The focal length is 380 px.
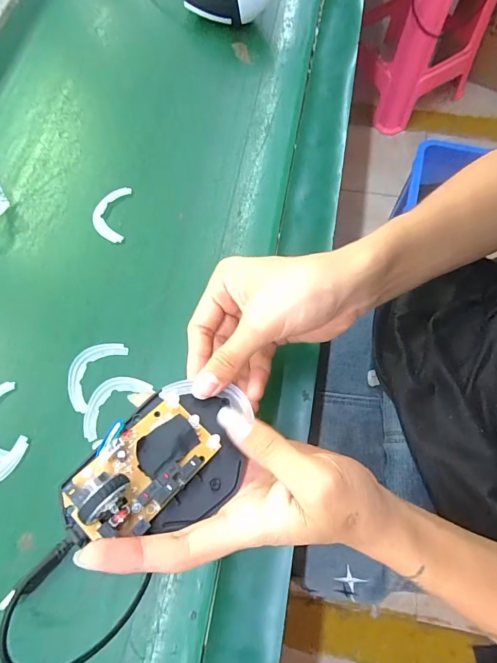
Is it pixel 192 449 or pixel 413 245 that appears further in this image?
pixel 413 245

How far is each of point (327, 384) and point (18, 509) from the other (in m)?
0.294

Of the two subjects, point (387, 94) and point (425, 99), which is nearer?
point (387, 94)

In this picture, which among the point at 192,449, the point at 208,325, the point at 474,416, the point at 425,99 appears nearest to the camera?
the point at 192,449

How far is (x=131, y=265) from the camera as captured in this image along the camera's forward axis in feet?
1.180

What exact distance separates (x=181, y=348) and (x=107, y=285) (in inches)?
3.75

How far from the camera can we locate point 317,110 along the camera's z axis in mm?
411

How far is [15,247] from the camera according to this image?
36.4 cm

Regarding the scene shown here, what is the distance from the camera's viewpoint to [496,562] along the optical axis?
0.238m

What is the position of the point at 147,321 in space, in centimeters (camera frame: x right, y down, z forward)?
(-9.1, -0.9, 34.0)

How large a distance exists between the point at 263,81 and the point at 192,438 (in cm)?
41.6

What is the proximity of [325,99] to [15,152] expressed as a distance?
34.3 centimetres

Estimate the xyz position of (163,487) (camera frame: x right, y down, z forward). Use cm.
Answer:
(-4.5, 8.2, 19.7)

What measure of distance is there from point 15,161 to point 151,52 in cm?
22.4

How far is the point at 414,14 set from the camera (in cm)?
102.2

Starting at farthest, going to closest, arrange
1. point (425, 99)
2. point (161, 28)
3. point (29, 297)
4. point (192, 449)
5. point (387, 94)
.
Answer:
point (425, 99)
point (387, 94)
point (161, 28)
point (29, 297)
point (192, 449)

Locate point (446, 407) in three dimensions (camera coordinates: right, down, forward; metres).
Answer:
(0.160, 0.061, 0.303)

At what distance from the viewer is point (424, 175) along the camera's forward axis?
94.1 cm

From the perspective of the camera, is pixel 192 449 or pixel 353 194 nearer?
pixel 192 449

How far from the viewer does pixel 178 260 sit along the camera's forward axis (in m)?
0.361

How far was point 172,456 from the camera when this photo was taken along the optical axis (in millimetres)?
213

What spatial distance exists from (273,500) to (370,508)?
5.3 centimetres

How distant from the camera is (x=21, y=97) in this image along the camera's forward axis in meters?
0.433
